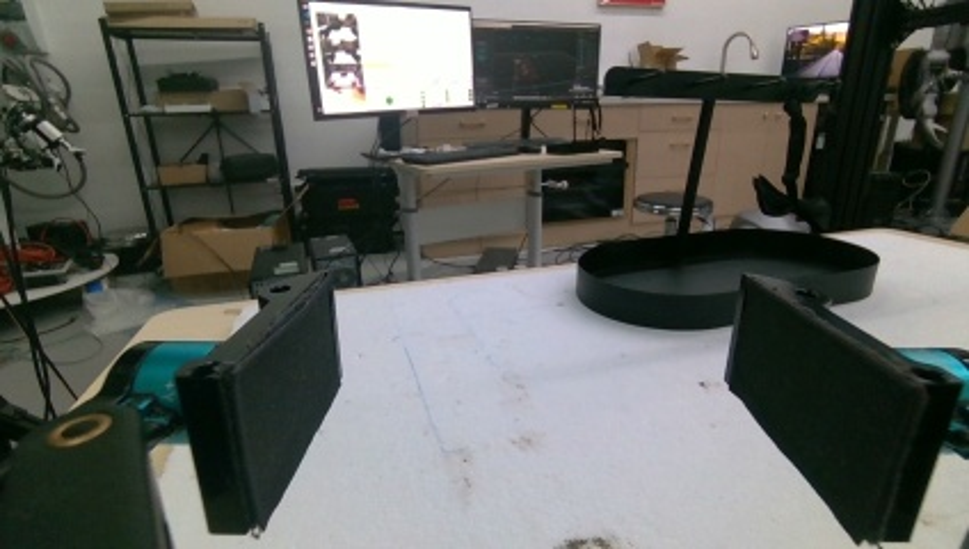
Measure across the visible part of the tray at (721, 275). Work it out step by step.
Real size ≈ 28.5 cm
Edge pixels: (576, 293), (879, 263)
Size in pixels = sqrt((879 - 576)^2 + (293 - 263)^2) = 304 px
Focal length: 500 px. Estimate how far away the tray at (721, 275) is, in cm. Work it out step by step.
Distance from the camera = focal length * real size / size in pixels = 500 * 28.5 / 304 = 46.9 cm
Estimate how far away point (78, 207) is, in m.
2.785
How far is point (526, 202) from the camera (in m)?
2.208
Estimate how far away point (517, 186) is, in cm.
278.9
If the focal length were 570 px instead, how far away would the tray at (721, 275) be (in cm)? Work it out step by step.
Distance from the camera = focal length * real size / size in pixels = 570 * 28.5 / 304 = 53.4 cm
